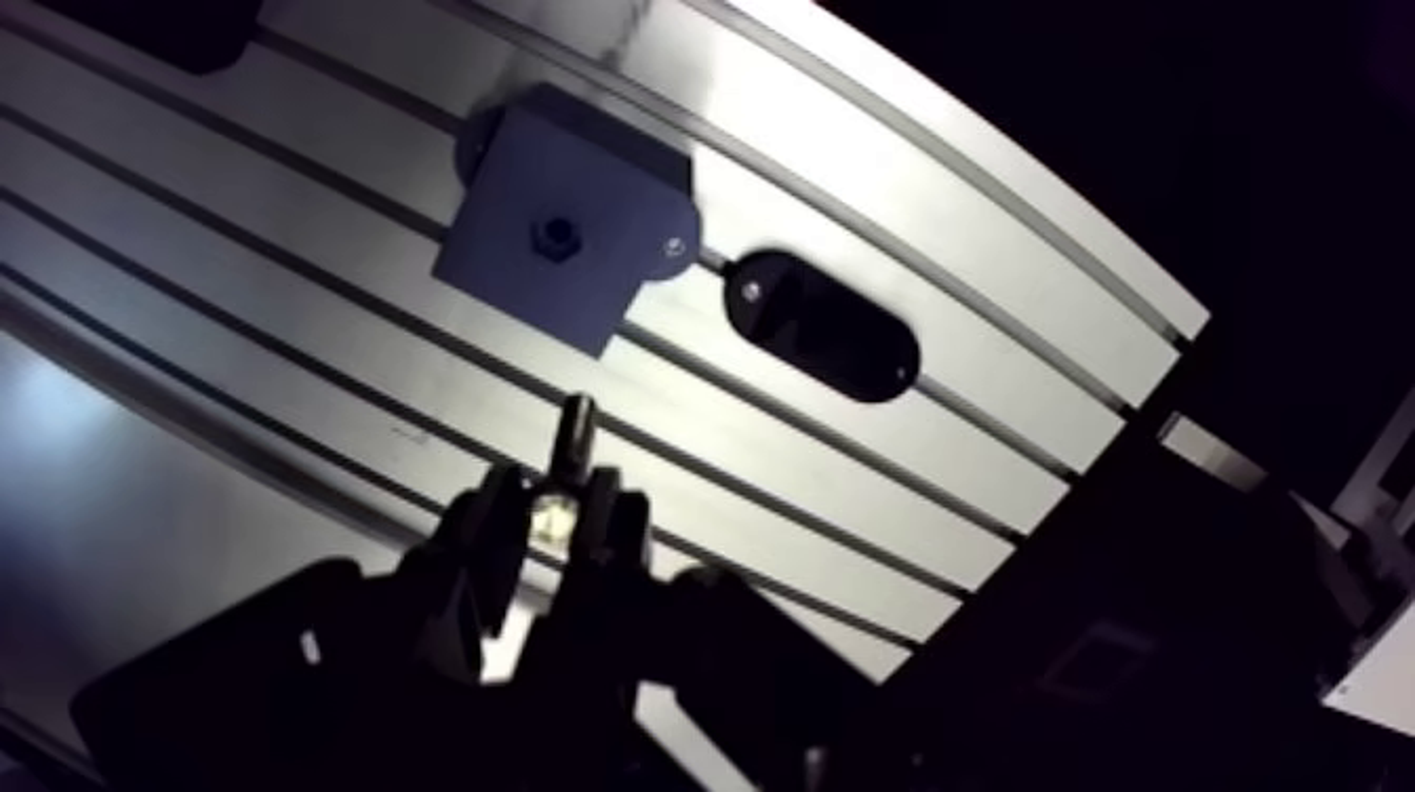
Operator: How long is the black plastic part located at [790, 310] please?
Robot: 10.3 centimeters
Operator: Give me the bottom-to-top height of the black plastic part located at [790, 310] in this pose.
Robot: 1.8 centimeters
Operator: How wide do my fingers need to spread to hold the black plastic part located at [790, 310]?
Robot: 4.3 centimeters
